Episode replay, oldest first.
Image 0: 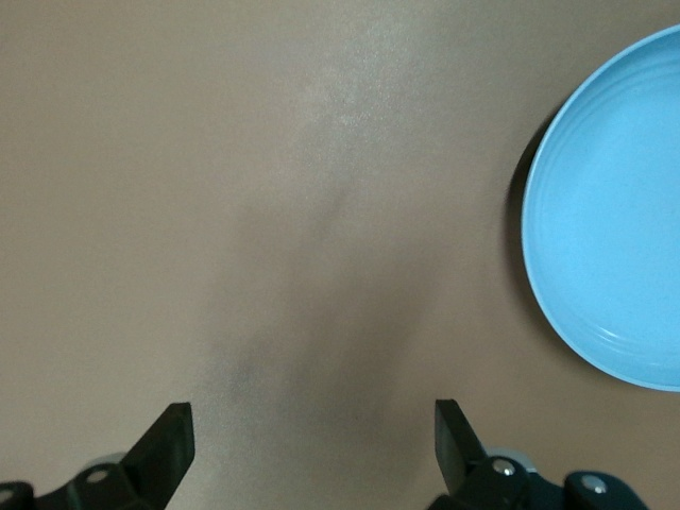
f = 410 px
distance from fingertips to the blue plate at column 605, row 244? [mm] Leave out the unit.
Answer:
195
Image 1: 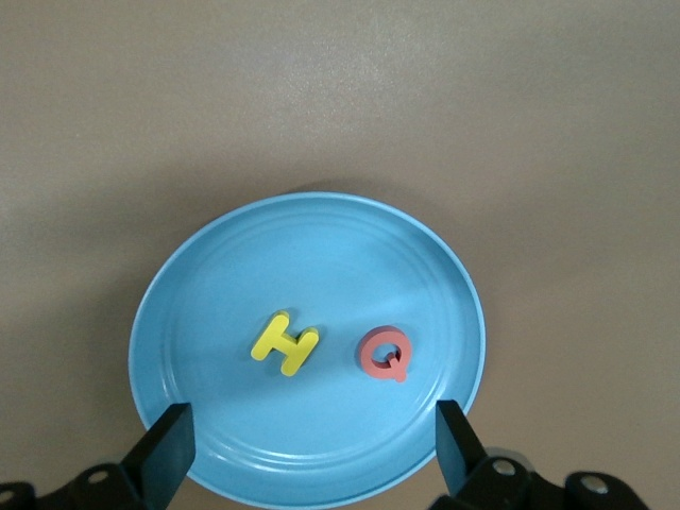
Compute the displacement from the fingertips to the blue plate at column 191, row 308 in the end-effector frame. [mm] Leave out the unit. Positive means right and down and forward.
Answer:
-72, -23, +68
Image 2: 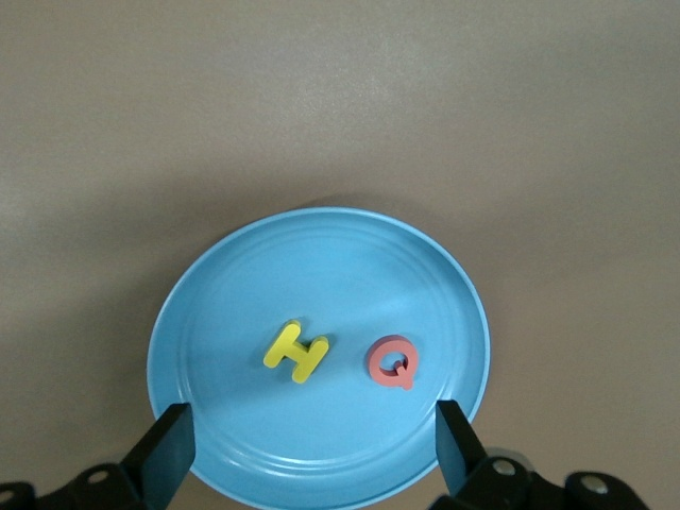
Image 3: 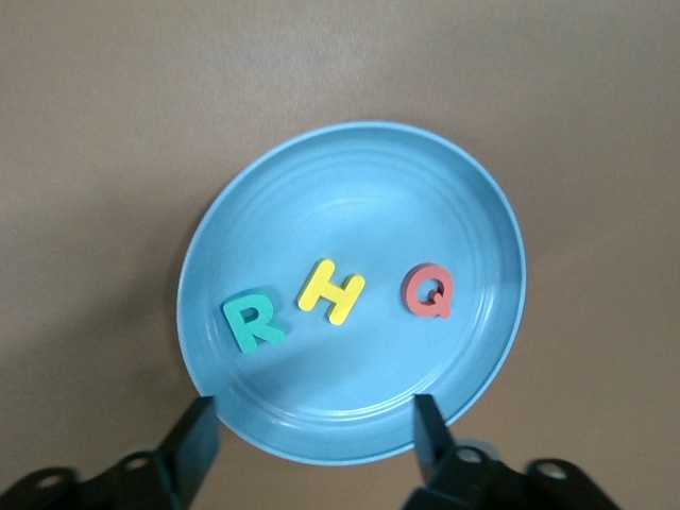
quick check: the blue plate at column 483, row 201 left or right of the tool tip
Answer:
right
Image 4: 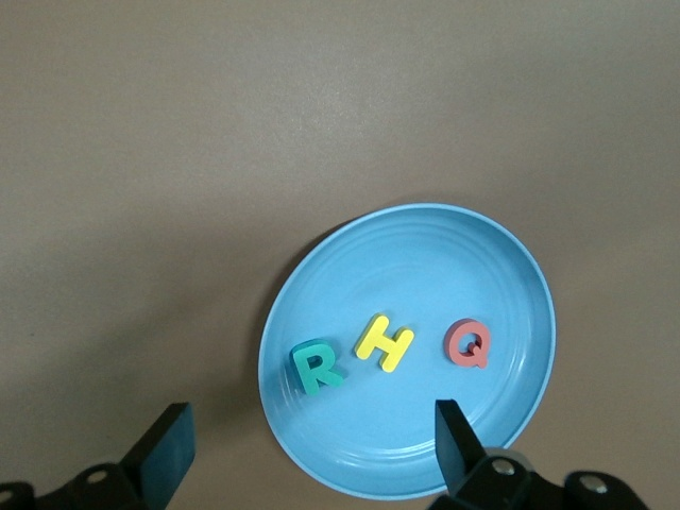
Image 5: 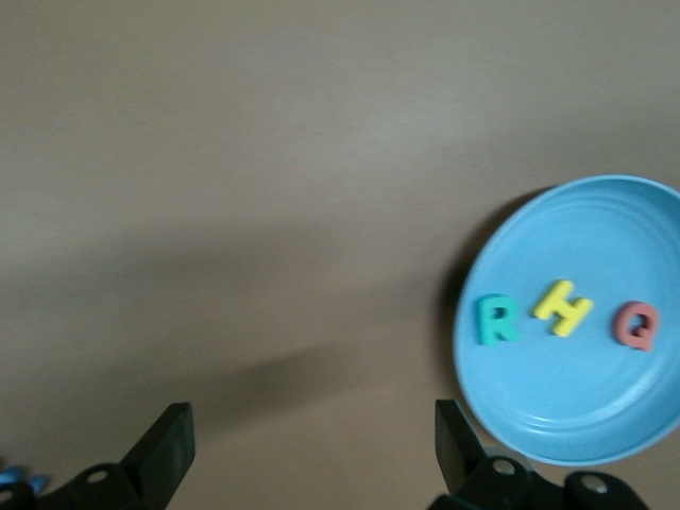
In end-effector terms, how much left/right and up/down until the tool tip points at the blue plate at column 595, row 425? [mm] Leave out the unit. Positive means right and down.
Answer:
+195, +77
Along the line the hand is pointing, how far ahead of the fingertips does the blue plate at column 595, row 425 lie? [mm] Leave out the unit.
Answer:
120
